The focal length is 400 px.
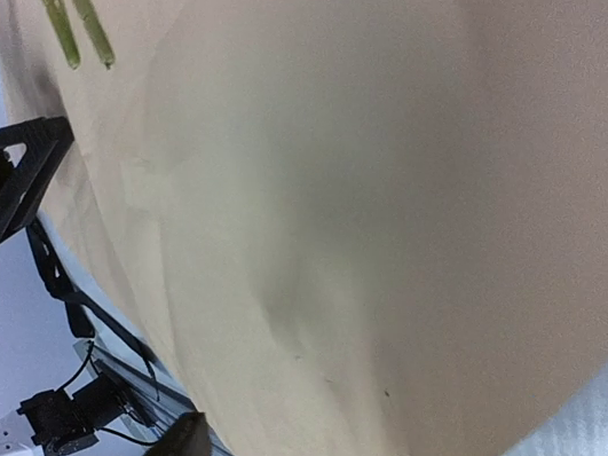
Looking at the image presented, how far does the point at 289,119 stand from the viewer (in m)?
0.078

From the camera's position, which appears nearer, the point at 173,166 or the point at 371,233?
the point at 371,233

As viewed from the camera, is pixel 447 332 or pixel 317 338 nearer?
pixel 447 332

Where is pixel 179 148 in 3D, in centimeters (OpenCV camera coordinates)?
(-3.8, -2.4, 11.4)

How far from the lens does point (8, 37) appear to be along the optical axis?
9.81 inches

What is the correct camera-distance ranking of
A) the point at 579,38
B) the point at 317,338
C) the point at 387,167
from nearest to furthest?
the point at 579,38, the point at 387,167, the point at 317,338

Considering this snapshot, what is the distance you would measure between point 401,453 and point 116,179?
159 millimetres

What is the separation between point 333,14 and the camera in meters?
0.061

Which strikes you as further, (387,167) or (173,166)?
(173,166)

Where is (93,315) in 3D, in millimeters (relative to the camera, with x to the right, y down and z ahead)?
(-264, 109, 438)

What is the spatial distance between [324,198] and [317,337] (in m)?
0.045

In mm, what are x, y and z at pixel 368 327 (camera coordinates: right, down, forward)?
(15, 23, 90)

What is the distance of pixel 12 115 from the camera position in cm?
35.4

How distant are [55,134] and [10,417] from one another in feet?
1.365

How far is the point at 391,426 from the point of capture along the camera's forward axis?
0.103 meters

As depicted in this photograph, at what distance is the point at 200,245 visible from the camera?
0.432 feet

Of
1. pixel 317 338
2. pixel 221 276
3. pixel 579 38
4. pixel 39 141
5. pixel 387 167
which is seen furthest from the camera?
pixel 39 141

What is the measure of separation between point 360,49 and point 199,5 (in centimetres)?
4.5

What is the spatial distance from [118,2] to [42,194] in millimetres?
149

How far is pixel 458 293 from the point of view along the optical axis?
0.225 ft

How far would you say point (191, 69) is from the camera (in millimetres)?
93

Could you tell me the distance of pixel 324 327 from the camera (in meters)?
0.103

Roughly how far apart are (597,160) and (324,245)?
0.194 ft
